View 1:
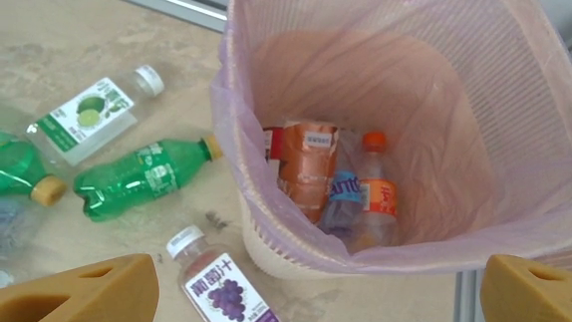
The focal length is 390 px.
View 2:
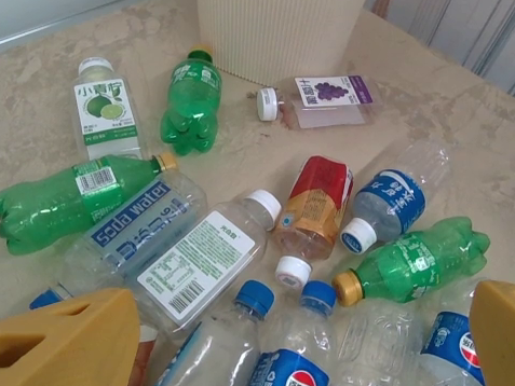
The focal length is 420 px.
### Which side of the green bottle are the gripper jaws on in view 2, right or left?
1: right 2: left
2: left

